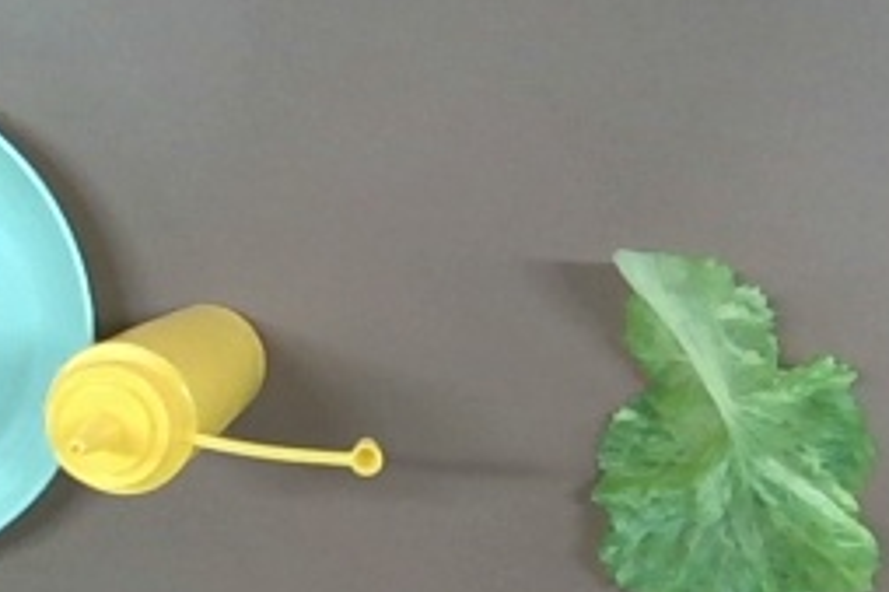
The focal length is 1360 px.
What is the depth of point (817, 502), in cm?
54.3
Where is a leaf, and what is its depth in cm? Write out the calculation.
Location: (736, 467)
Edge pixels: (603, 430), (874, 458)
Size in the image = √((874 − 603)² + (458 − 430)²) = 272 px
True size ≈ 11.1 cm
Depth = focal length × true size / size in the image = 1360 × 11.1 / 272 = 55.5 cm
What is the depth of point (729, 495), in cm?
54.1
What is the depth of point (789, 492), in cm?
54.2
